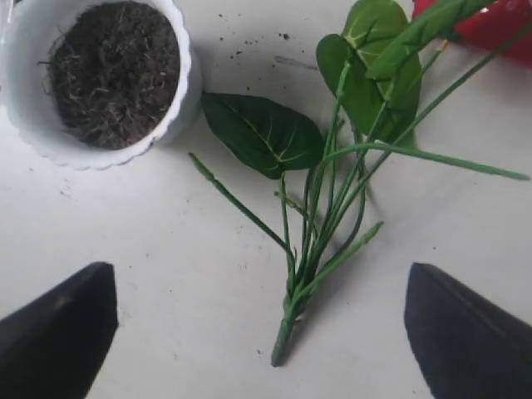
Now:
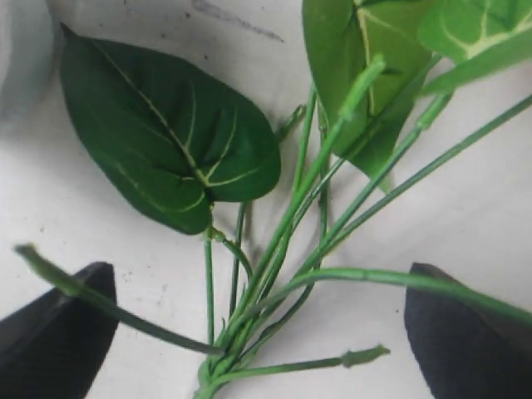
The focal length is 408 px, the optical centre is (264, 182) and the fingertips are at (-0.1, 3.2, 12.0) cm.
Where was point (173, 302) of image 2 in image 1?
[268, 248]
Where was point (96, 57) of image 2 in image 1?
[218, 101]
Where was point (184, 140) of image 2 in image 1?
[266, 138]
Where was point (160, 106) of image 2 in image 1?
[252, 122]
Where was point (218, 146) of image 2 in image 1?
[285, 141]
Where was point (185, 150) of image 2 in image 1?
[267, 143]
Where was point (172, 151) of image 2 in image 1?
[259, 143]
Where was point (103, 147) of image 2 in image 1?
[225, 135]
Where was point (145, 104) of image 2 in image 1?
[244, 121]
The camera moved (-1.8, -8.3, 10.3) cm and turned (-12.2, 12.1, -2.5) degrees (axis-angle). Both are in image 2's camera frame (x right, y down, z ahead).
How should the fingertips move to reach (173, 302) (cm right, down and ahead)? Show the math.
Match in image 1: (268, 248)
Lens distortion: small
Corrected for the turn = (268, 248) rotated by (12.2, -12.1, 2.5) degrees = (180, 159)
Shift in y = 159 - 302 = -143 px
Pixels from centre = 159 - 182 = -23 px
Depth = (focal length * move down - pixels from centre * move ahead) / shift = (408 * (-8.3) - (-23) * 10.3) / (-143) = (-3386.4 - (-236.9)) / (-143) = -3149.5 / (-143) = 22.0 cm
Right of the camera = (x - centre x) * depth / focal length = (173 - 264) * 22.0 / 408 = -4.9 cm
Down from the camera = (y - centre y) * depth / focal length = (302 - 182) * 22.0 / 408 = 6.5 cm
Offset = (right, down, depth) - fingertips = (-4.9, 6.5, 22.0) - (-0.1, 3.2, 12.0) = (-4.8, 3.3, 10.0) cm
Would the fingertips close on that exact spot? no
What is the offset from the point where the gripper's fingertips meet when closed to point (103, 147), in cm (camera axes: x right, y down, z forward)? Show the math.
Match in image 1: (225, 135)
Lens distortion: small
Corrected for the turn = (225, 135) rotated by (12.2, -12.1, 2.5) degrees = (135, 35)
Shift in y = 35 - 147 = -112 px
Pixels from centre = 35 - 182 = -147 px
Depth = (focal length * move down - pixels from centre * move ahead) / shift = (408 * (-8.3) - (-147) * 10.3) / (-112) = (-3386.4 - (-1514.1)) / (-112) = -1872.3 / (-112) = 16.7 cm
Right of the camera = (x - centre x) * depth / focal length = (103 - 264) * 16.7 / 408 = -6.6 cm
Down from the camera = (y - centre y) * depth / focal length = (147 - 182) * 16.7 / 408 = -1.4 cm
Offset = (right, down, depth) - fingertips = (-6.6, -1.4, 16.7) - (-0.1, 3.2, 12.0) = (-6.5, -4.6, 4.7) cm
Would the fingertips close on that exact spot? no
